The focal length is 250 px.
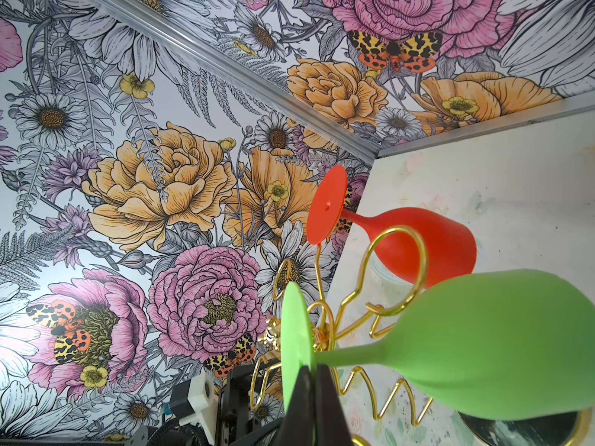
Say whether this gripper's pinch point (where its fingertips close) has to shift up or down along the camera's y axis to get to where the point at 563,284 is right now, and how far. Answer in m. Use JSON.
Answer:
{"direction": "up", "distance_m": 0.030}

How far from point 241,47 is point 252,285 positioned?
589 millimetres

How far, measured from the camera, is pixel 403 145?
2.286 ft

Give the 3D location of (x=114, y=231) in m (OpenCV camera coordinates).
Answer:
(-0.458, 0.021, 0.661)

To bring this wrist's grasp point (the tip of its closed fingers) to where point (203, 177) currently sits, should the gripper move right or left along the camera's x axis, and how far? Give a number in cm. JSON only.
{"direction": "left", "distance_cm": 25.8}

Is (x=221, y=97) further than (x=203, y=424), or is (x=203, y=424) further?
(x=221, y=97)

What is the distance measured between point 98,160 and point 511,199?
857mm

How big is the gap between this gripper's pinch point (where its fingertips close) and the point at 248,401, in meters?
0.397

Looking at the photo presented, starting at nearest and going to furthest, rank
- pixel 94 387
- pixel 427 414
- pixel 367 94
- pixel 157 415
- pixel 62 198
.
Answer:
1. pixel 427 414
2. pixel 367 94
3. pixel 62 198
4. pixel 94 387
5. pixel 157 415

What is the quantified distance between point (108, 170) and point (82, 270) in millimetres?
241

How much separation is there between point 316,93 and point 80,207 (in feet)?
2.085

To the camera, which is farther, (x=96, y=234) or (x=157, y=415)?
(x=157, y=415)

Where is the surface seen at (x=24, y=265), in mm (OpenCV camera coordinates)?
(-628, 92, 618)

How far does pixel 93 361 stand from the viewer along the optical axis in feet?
2.217

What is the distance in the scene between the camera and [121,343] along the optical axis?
2.264 feet

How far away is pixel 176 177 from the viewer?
68.9 centimetres

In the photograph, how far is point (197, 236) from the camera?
71.8 cm

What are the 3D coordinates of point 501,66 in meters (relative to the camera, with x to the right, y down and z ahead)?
(0.307, -0.219, 0.366)

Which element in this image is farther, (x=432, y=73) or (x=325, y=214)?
(x=432, y=73)

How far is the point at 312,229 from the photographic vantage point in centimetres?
24.9

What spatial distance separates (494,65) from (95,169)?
0.831 metres

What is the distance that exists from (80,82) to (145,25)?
0.191 m

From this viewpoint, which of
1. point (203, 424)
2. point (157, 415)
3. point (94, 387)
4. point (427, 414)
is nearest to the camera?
point (203, 424)

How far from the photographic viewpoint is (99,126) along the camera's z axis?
0.635 metres

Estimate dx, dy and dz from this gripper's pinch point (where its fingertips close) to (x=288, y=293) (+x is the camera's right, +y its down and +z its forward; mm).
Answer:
(-10, -20, 39)

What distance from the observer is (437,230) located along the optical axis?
243 mm

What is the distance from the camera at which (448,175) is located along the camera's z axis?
49.8 centimetres
